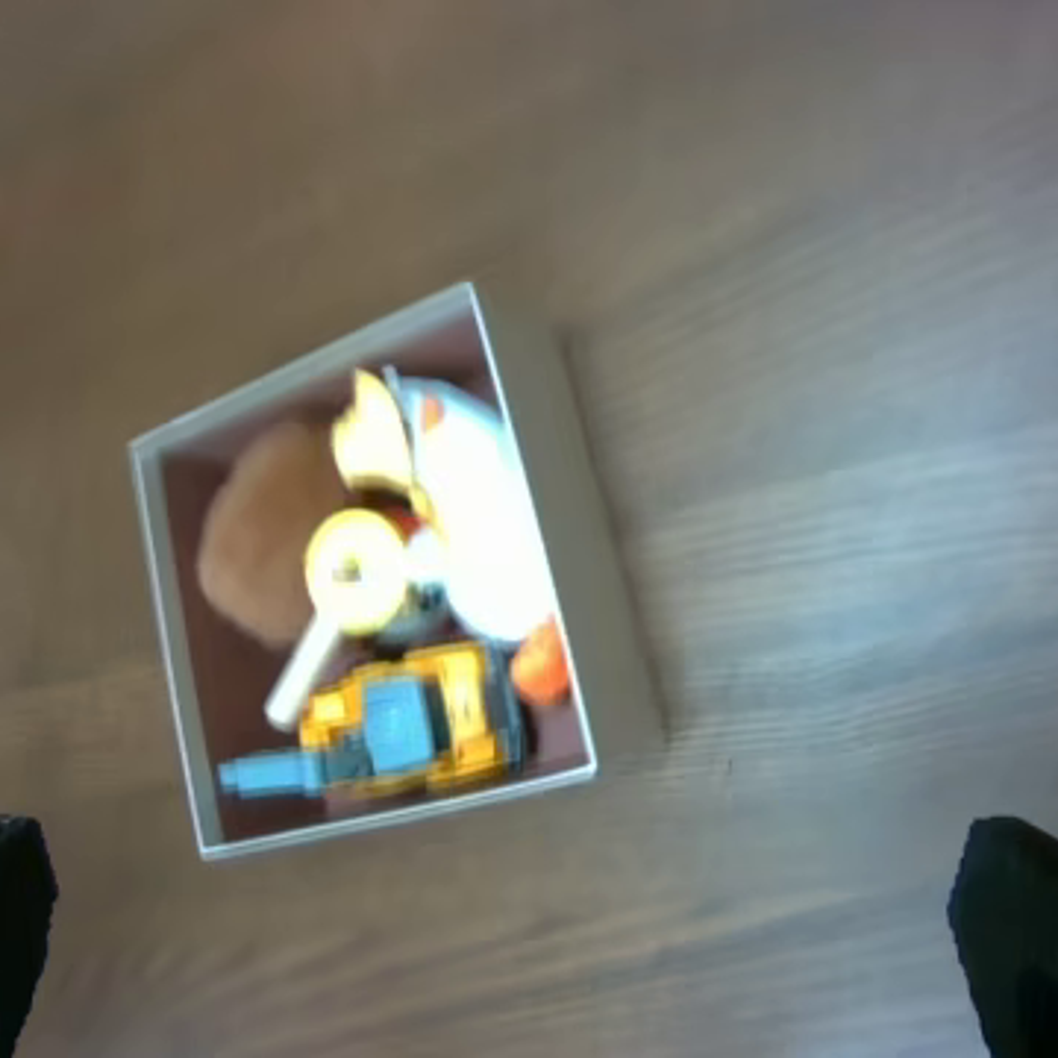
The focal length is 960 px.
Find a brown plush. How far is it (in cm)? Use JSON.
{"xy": [283, 489], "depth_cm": 43.1}
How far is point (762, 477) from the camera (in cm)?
41.6
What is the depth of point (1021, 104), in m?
0.385
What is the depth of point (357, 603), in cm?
41.8
